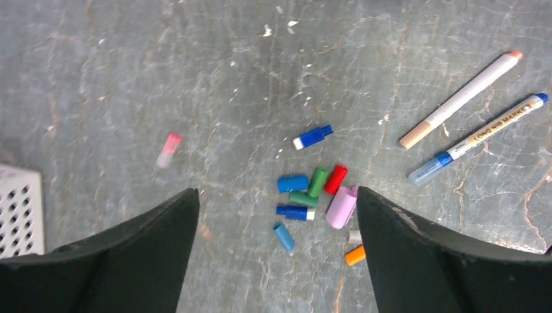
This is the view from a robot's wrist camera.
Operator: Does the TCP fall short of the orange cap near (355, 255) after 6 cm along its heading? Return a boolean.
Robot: false
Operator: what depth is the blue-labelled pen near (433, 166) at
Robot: It's 27.2 cm away.
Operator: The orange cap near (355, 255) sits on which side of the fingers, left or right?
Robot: For the orange cap near (355, 255), it's right.
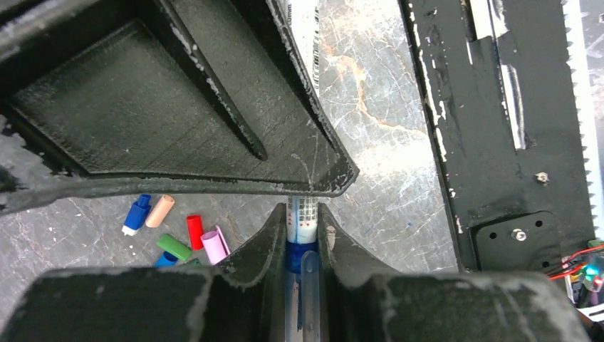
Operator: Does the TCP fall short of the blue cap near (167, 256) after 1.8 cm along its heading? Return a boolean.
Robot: true
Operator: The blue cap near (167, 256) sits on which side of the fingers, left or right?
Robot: For the blue cap near (167, 256), it's left.
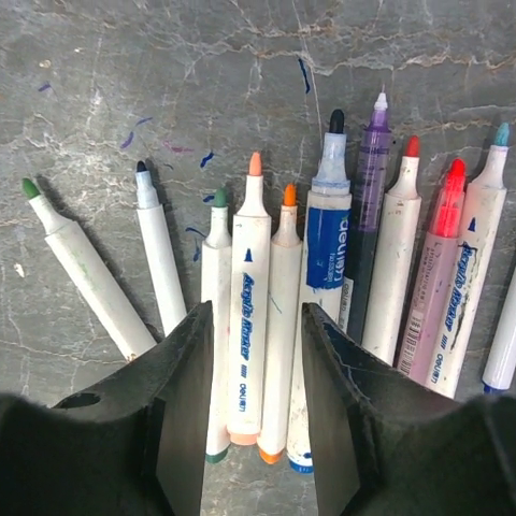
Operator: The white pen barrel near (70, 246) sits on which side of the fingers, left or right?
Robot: For the white pen barrel near (70, 246), it's left.
